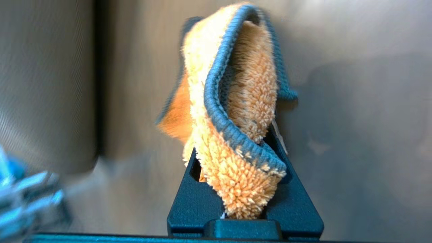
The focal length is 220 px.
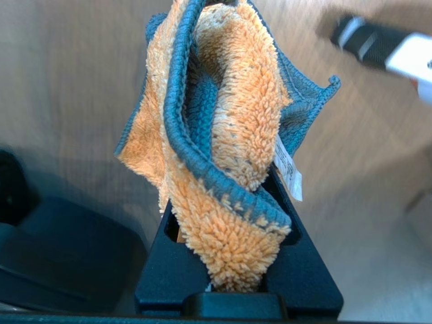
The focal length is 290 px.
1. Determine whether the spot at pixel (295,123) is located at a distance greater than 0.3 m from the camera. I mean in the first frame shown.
No
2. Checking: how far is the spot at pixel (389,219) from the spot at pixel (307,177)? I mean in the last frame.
Around 0.192 m
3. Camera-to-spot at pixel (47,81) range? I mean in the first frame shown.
Around 0.261 m
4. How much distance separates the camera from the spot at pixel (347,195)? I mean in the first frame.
Around 0.126 m
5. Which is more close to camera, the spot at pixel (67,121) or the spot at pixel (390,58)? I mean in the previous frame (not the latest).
The spot at pixel (390,58)
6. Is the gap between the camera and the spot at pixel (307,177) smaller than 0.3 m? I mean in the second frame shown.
No
